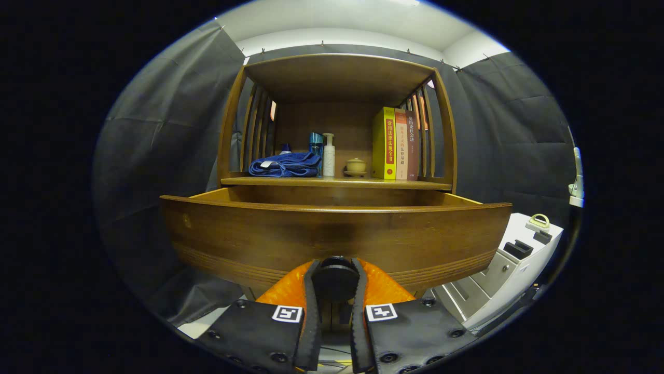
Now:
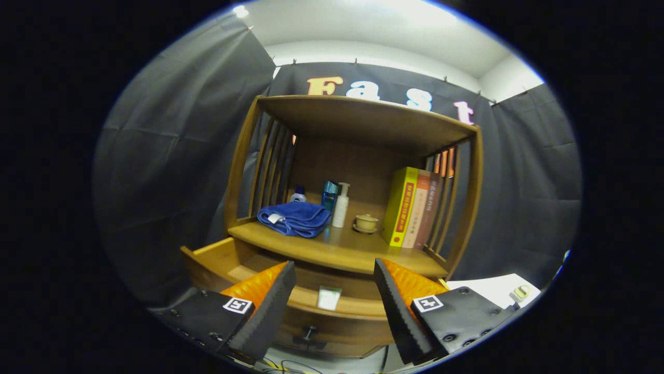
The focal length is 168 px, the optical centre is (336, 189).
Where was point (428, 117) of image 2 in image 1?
[393, 62]
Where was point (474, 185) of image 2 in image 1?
[445, 105]
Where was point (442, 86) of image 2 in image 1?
[405, 56]
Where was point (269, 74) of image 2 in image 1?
[240, 63]
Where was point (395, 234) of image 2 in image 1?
[387, 166]
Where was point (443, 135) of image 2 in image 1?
[409, 79]
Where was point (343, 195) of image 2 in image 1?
[329, 144]
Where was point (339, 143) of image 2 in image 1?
[316, 103]
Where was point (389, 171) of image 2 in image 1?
[368, 120]
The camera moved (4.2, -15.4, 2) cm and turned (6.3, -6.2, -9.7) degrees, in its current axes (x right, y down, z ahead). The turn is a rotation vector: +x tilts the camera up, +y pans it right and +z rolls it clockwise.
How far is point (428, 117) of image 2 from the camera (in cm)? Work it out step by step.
Same point in image 1: (393, 62)
Lens distortion: too large to triangulate
Depth ≈ 33.5 cm
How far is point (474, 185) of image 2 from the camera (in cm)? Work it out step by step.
Same point in image 1: (445, 105)
Lens distortion: too large to triangulate
Depth ≈ 28.3 cm
